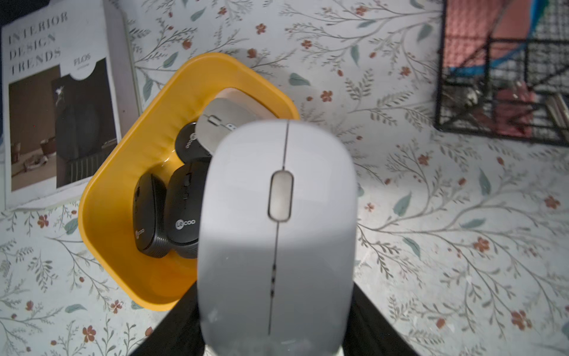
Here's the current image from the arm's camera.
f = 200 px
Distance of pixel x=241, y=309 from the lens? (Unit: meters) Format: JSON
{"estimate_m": 0.064}

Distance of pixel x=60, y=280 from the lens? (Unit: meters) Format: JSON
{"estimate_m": 0.275}

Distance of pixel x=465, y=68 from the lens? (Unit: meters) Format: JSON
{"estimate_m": 0.250}

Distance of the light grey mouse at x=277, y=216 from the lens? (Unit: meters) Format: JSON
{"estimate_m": 0.065}

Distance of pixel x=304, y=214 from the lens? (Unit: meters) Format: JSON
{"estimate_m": 0.065}

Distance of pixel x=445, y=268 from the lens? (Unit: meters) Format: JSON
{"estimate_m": 0.229}

